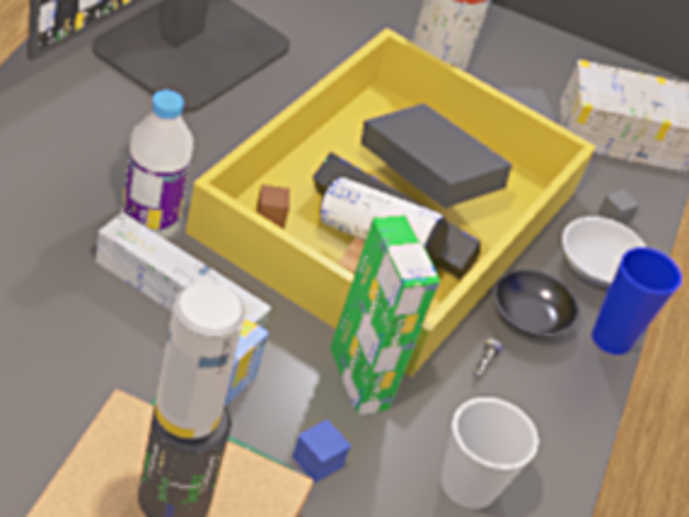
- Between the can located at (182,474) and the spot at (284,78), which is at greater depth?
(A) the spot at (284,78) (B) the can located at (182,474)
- A
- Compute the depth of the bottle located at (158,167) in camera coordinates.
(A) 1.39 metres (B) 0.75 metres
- A
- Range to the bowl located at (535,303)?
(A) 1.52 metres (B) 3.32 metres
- A
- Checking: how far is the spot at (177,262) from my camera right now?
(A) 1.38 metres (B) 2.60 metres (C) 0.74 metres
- A
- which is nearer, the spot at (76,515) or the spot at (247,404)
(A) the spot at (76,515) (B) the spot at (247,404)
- A
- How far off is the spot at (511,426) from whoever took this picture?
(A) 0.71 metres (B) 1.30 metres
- B
